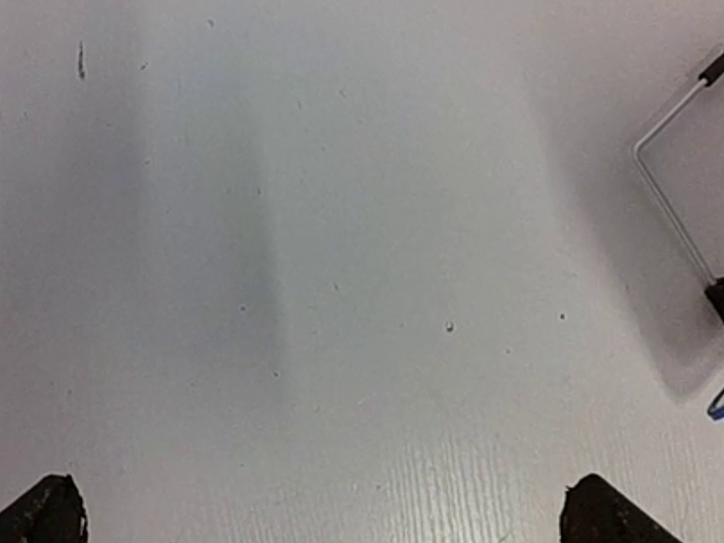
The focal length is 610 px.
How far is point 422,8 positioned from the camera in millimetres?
349

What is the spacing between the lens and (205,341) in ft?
0.999

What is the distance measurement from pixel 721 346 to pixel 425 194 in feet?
0.681

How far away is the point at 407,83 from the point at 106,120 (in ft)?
0.576

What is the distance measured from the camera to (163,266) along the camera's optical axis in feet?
1.013

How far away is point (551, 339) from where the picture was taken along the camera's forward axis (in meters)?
0.322

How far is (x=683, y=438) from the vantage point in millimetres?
319

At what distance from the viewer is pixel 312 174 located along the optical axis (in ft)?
1.065

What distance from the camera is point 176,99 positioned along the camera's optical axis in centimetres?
32.5

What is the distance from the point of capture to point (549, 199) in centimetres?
33.5

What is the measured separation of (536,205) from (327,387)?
15.3cm

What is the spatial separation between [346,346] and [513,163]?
139mm

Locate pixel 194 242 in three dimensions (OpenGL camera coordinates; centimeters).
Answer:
(-8.8, 1.4, -31.3)

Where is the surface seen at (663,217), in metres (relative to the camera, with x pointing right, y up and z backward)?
(0.184, 0.029, -0.341)

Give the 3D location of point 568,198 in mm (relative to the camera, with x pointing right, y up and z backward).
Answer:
(119, 40, -336)

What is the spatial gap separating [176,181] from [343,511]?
19.5cm

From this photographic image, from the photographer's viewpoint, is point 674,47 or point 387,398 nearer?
point 387,398

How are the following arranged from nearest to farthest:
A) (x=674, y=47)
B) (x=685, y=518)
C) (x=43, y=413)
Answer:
(x=43, y=413), (x=685, y=518), (x=674, y=47)

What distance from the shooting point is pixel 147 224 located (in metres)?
0.311

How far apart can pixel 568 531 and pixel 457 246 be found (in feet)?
0.772

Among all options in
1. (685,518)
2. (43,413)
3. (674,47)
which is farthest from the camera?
(674,47)

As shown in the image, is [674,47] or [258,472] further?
[674,47]
